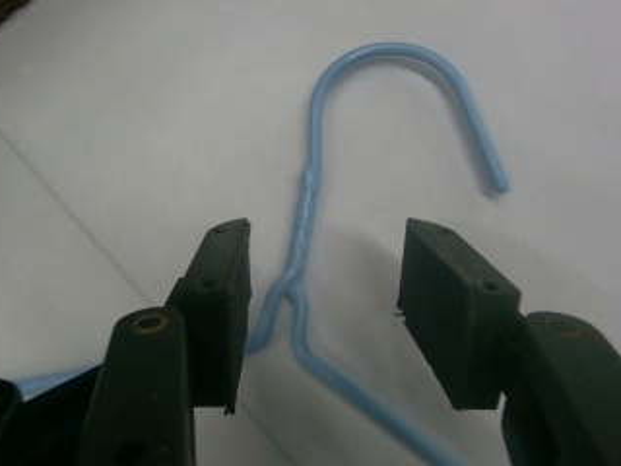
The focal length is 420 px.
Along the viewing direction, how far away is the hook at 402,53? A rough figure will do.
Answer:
The depth is 14 centimeters.
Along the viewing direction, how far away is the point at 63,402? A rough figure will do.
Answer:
The depth is 6 centimeters.
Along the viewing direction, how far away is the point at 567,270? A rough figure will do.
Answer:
The depth is 12 centimeters.
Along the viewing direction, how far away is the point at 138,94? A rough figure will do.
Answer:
The depth is 14 centimeters.
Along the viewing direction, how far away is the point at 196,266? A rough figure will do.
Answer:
The depth is 8 centimeters.
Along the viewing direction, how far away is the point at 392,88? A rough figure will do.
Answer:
The depth is 13 centimeters.
